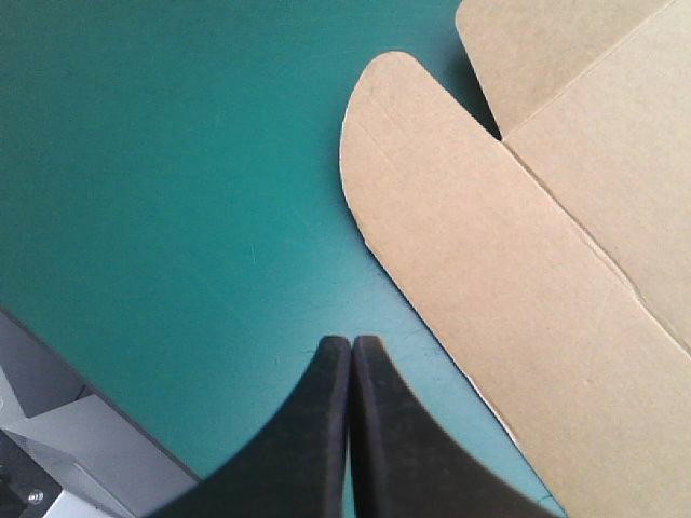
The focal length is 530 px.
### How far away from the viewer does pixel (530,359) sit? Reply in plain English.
28.1 cm or so.

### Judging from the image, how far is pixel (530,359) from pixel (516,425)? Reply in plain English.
About 3.8 cm.

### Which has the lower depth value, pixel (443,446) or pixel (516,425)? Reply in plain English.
Should be pixel (443,446).

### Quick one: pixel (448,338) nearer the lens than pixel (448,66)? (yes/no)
Yes

